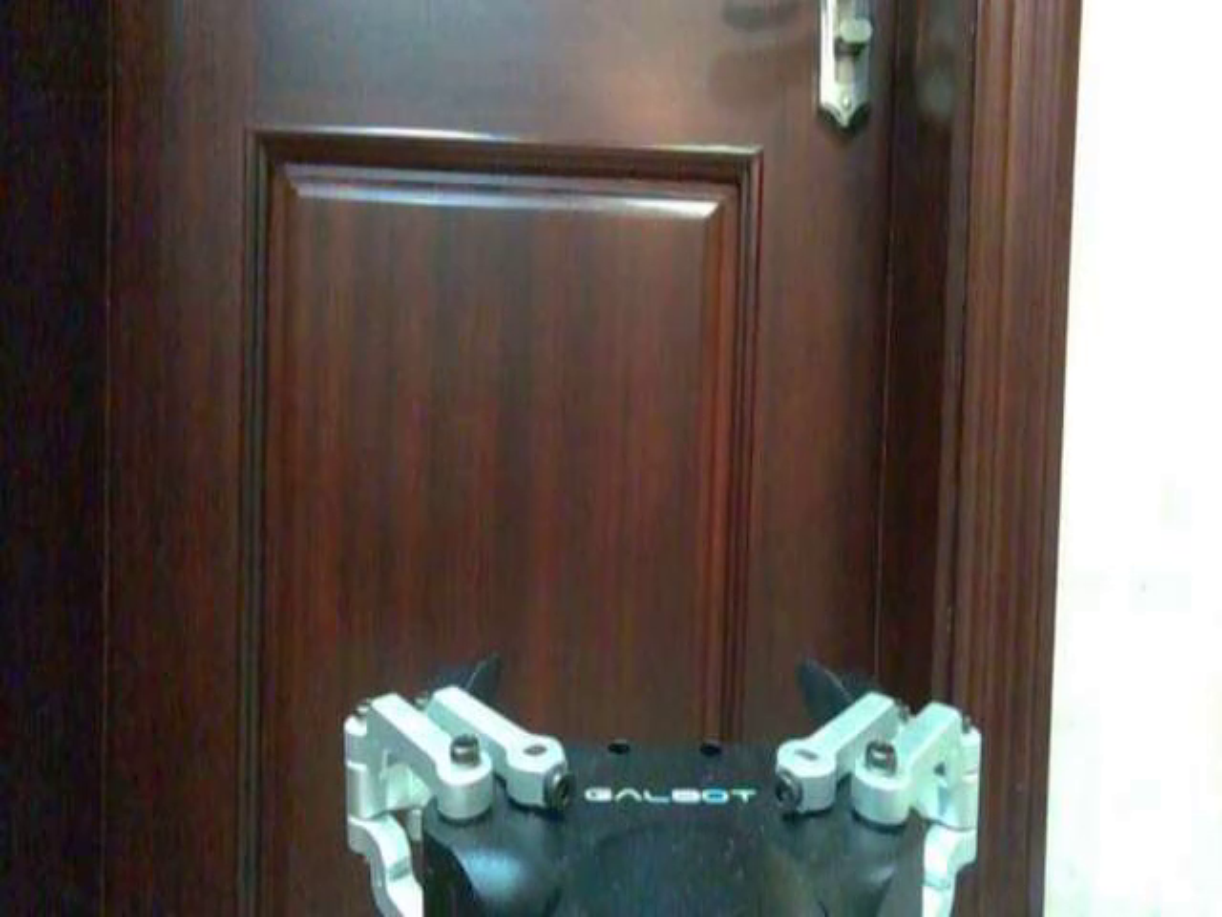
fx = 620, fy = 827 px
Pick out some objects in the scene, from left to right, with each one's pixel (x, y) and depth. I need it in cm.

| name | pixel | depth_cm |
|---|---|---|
| brown wooden door | [548, 337] | 53.3 |
| silver door handle | [844, 46] | 51.8 |

